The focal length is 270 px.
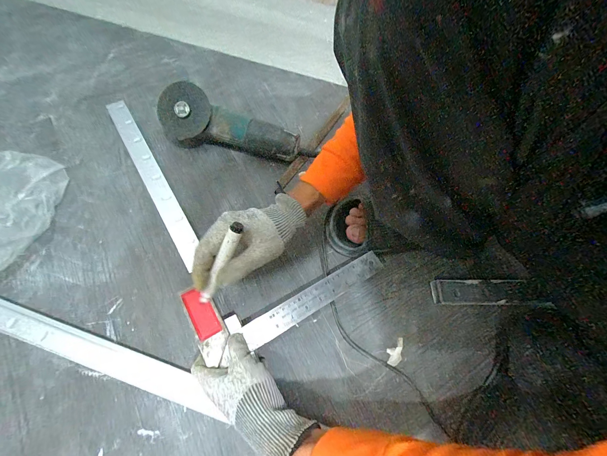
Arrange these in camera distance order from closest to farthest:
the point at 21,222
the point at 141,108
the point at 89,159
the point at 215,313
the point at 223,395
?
1. the point at 223,395
2. the point at 215,313
3. the point at 21,222
4. the point at 89,159
5. the point at 141,108

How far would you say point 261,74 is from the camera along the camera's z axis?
0.681m

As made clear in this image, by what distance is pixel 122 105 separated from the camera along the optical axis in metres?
0.597

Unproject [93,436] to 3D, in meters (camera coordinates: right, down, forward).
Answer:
(-0.291, 0.289, 0.380)

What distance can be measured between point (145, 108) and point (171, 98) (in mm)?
175

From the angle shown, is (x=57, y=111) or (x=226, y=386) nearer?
(x=226, y=386)

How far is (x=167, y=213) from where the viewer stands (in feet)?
1.659

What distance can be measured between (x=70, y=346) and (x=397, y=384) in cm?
49.9

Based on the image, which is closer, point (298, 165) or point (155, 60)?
point (298, 165)

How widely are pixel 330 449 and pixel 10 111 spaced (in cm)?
85.9

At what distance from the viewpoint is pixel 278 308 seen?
409 millimetres

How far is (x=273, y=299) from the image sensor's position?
470 mm

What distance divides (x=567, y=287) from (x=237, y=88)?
747 mm

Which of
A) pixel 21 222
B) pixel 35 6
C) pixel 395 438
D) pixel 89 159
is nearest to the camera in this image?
pixel 395 438

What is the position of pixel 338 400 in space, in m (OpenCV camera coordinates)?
(0.054, 0.263, 0.417)

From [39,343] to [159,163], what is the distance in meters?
0.346

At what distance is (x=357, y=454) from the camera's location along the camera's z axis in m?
0.235

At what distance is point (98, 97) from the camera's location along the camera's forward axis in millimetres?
607

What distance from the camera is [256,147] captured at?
0.543m

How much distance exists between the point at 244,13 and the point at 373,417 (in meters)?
1.082

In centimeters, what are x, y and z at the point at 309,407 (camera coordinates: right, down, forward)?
(1.0, 26.6, 40.8)

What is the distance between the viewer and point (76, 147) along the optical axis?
0.565 metres

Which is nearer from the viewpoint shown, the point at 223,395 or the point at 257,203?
the point at 223,395
